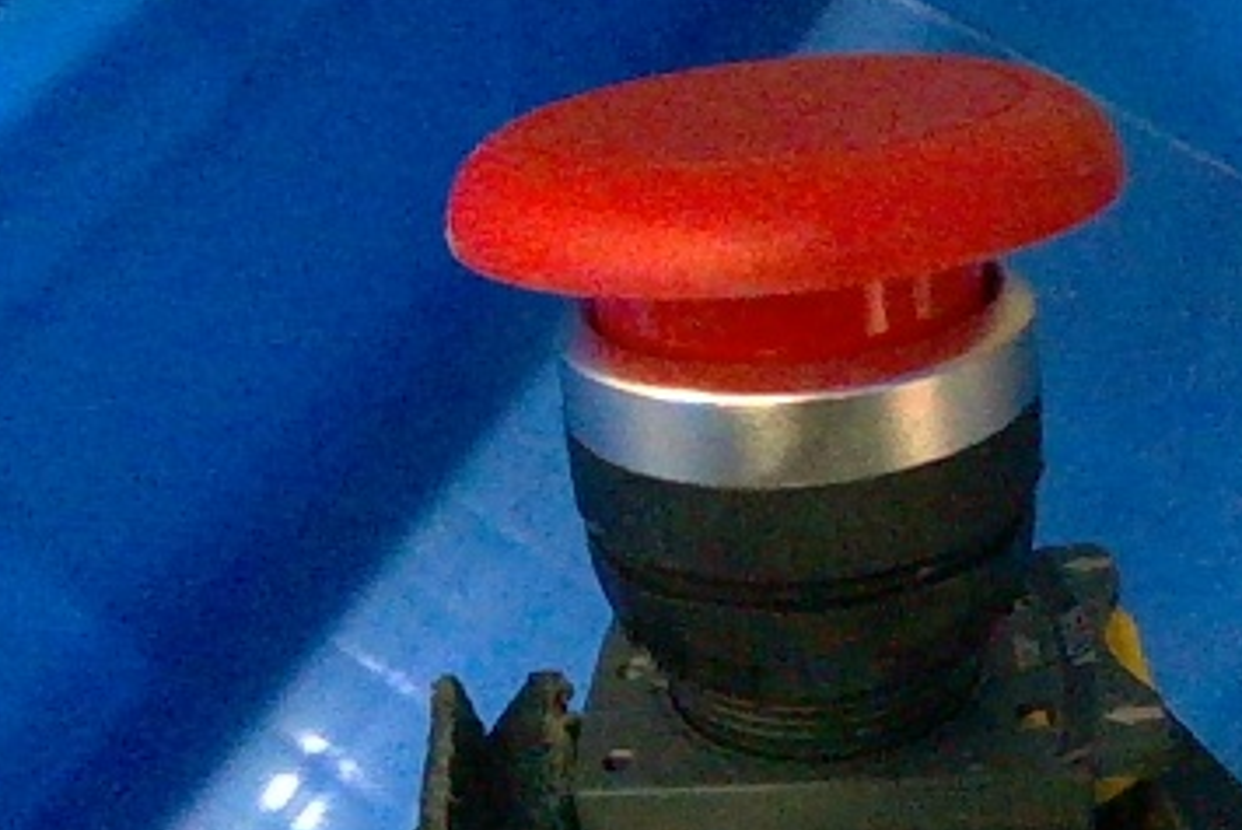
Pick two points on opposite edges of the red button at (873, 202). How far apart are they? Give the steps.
Real size ≈ 3.7 cm
Edge pixels: (448, 226), (1119, 189)
Size in the image = √((1119 − 448)² + (226 − 189)²) = 672 px
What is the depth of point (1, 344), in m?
0.195
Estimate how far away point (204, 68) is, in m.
0.203
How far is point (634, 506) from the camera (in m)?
0.079
